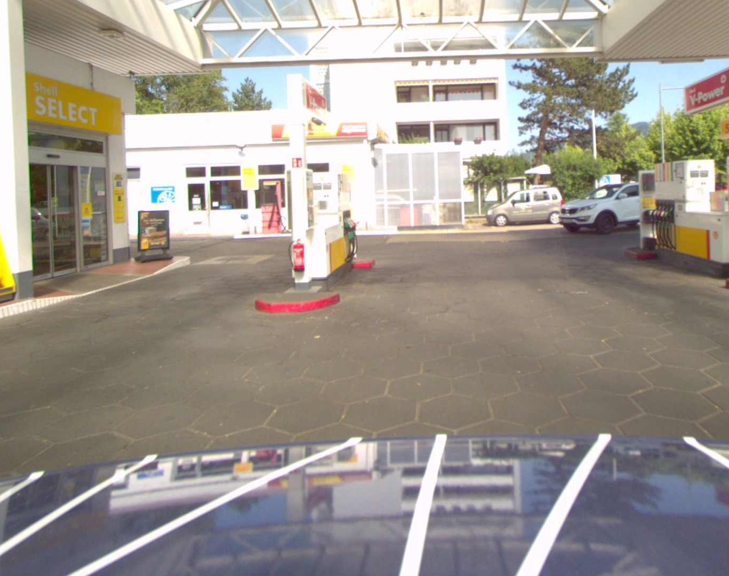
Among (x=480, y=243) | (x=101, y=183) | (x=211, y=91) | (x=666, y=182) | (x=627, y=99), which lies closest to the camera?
(x=666, y=182)

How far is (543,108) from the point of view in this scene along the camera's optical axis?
26.1 m

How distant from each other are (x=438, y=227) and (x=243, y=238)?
24.6 feet

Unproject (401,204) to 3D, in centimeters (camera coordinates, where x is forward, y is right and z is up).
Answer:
(1943, 161, 337)

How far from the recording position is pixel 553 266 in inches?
392

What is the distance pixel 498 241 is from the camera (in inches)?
610

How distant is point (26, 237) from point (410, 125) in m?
26.7

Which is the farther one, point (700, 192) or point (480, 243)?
point (480, 243)

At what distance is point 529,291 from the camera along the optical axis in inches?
305

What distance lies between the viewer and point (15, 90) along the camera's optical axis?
7656 millimetres

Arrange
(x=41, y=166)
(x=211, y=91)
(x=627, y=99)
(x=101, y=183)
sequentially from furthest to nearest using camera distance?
(x=211, y=91), (x=627, y=99), (x=101, y=183), (x=41, y=166)

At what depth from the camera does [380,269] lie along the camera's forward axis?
431 inches

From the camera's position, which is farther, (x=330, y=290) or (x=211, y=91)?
(x=211, y=91)

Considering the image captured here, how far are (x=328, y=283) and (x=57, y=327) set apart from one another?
3.66 meters

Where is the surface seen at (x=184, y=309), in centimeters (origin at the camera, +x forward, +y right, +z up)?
(817, -266, -26)

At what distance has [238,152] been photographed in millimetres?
19658

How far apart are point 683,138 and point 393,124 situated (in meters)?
20.1

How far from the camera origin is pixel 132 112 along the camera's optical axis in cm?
1156

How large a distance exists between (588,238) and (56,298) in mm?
13299

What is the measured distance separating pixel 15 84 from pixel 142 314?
3.88m

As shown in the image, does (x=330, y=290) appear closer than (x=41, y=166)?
Yes

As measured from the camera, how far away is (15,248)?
8.07m

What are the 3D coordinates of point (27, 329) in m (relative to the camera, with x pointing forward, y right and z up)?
(7.64, -4.45, -0.46)
